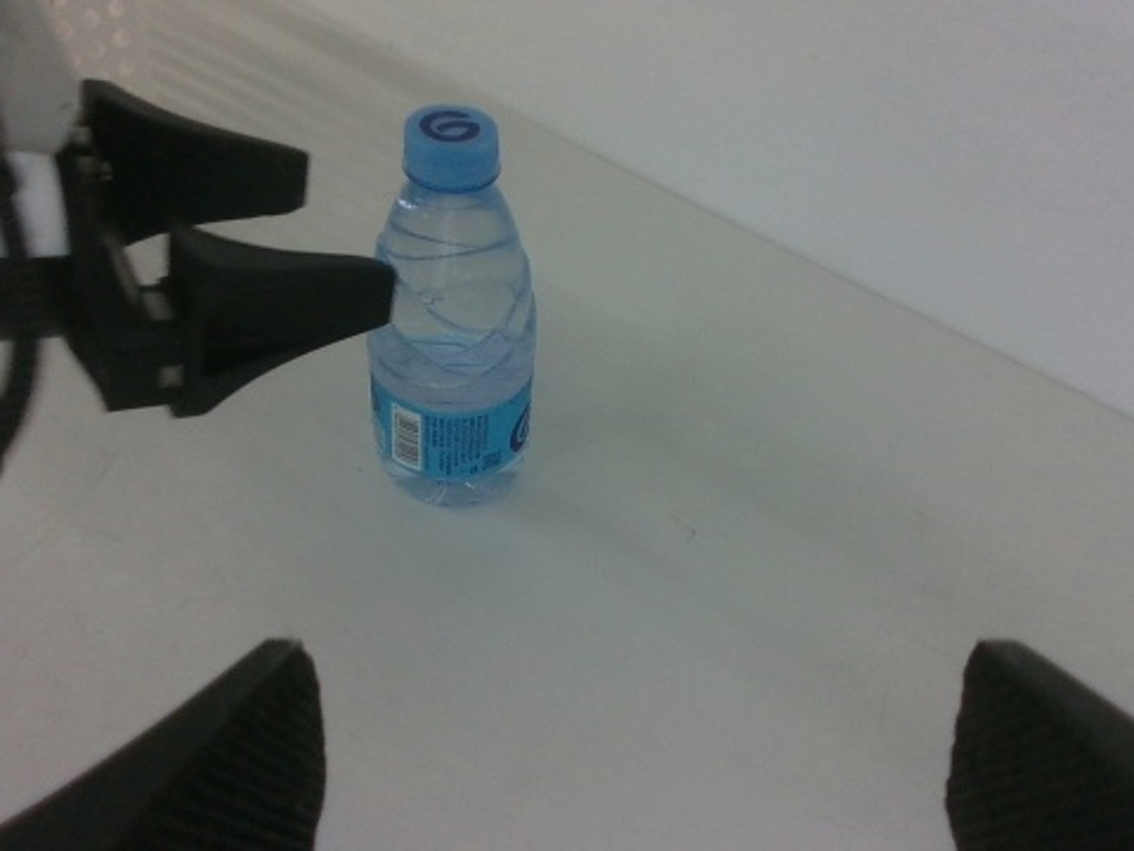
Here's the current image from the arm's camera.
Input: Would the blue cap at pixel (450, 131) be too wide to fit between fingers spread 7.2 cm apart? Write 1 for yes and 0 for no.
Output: 0
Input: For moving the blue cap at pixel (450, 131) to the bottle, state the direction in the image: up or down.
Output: down
